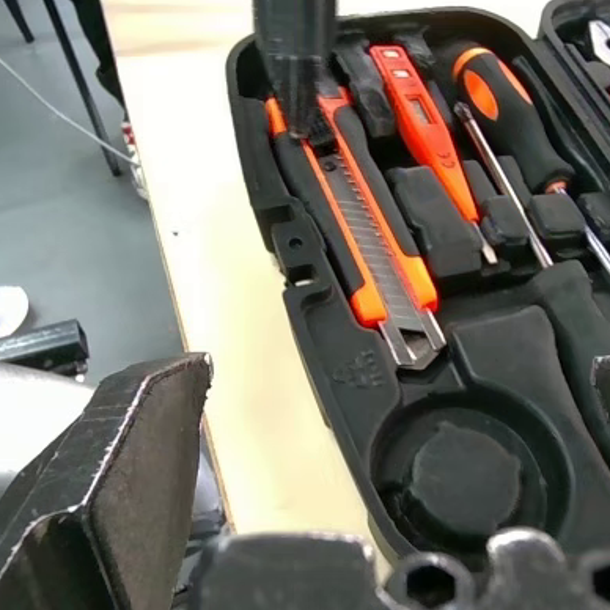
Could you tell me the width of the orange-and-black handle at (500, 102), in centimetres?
about 2.2cm
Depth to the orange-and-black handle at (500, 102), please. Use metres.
about 0.259m
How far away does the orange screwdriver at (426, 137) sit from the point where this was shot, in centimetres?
about 25.0cm
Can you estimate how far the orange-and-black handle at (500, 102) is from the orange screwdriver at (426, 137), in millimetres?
about 38mm
